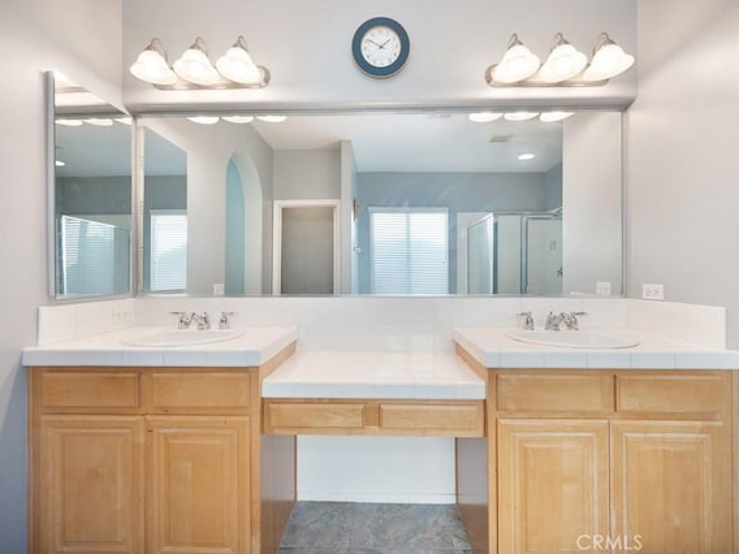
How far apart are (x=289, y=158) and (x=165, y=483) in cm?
152

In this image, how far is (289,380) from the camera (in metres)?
1.43

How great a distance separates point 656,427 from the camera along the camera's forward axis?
1.33 metres

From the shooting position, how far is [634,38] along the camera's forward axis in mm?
1841

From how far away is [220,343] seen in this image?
5.03ft

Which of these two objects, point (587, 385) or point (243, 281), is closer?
point (587, 385)

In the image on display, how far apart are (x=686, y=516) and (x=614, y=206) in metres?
1.35

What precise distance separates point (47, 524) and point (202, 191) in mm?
1522

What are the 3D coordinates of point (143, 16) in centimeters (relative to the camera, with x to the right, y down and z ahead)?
(-112, -130, 192)

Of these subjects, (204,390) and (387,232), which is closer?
(204,390)

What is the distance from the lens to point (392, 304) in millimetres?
1968

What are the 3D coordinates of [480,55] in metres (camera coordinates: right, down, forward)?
(0.54, -1.08, 1.87)

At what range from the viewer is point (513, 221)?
1.95 meters

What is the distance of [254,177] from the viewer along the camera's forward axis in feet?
6.65

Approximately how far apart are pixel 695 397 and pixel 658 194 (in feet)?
2.93

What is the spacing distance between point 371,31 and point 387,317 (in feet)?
4.61

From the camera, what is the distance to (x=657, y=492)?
4.34ft

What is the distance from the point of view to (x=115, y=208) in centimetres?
185

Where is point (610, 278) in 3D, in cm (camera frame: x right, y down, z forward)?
(123, 1, 194)

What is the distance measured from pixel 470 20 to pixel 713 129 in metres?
1.14

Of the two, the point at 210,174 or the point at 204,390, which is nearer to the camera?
the point at 204,390
